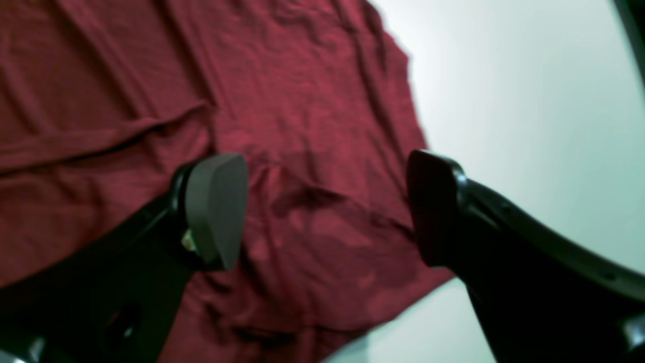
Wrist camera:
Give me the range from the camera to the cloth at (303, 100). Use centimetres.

21.0 cm

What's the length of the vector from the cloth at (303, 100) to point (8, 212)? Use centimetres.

19.3 cm

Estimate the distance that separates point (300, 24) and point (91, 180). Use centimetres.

18.2 cm

